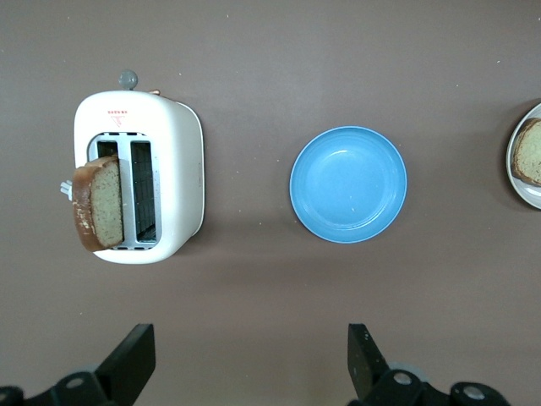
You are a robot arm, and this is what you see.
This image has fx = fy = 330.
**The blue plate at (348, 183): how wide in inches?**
7.7 inches

